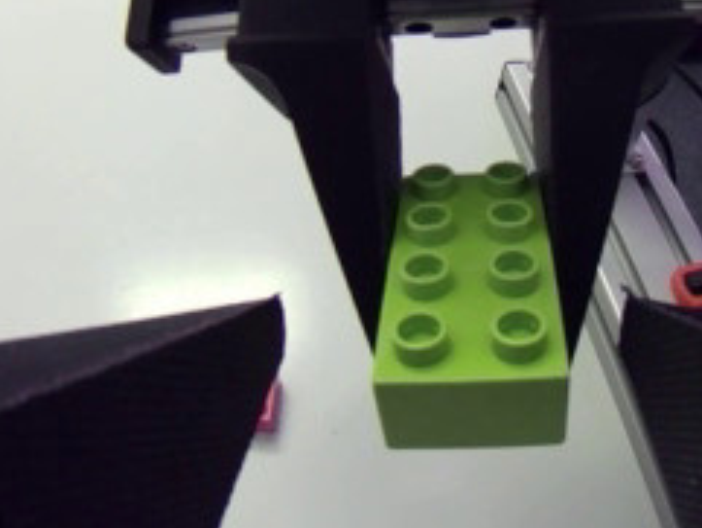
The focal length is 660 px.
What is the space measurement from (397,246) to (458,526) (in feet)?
0.771

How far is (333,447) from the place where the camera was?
337 mm

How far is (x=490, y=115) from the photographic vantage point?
1.577 feet

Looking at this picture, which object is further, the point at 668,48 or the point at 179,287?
the point at 179,287

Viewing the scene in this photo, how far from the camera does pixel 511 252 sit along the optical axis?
0.117m

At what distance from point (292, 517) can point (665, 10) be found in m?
0.285

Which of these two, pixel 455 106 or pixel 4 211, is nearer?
pixel 4 211

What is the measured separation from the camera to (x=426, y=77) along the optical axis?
500 millimetres

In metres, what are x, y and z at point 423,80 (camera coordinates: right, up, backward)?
(0.056, 0.142, -0.498)

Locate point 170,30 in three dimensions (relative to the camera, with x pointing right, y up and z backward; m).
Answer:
(-0.046, 0.055, -0.153)

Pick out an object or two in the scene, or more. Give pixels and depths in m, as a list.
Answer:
- green block (476, 296): 0.115 m

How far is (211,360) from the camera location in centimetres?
9.9

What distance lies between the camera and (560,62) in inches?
4.62

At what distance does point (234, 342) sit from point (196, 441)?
0.068 feet

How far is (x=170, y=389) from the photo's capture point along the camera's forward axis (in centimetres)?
8.5

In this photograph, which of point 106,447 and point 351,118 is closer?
point 106,447

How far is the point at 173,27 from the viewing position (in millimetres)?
153

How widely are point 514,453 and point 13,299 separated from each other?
0.993 feet
